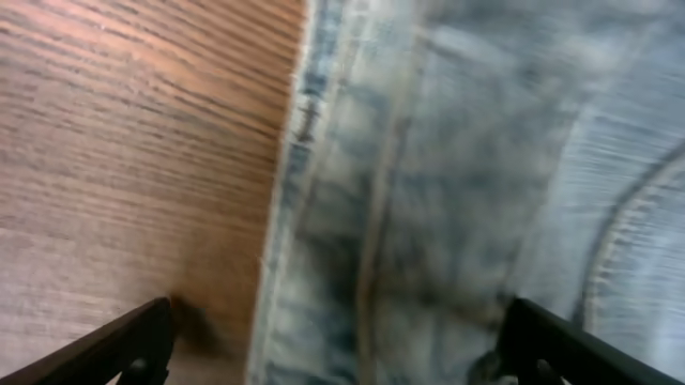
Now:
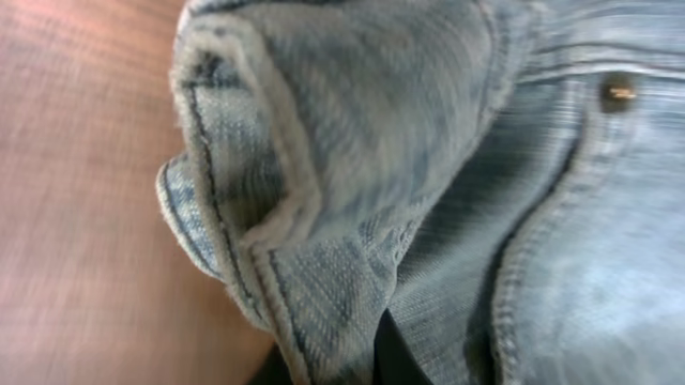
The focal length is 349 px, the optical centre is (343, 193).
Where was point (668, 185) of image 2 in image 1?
out of view
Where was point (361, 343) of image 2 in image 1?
moved
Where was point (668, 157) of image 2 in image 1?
out of view
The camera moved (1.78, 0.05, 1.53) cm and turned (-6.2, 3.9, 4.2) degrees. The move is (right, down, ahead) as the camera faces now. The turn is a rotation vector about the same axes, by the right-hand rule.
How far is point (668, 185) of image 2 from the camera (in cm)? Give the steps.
In image 1: out of view, so can't triangulate
Depth by eye ≈ 14.9 cm
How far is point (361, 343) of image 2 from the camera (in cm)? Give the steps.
In image 1: it moved, so can't triangulate
Depth by eye ≈ 7.2 cm
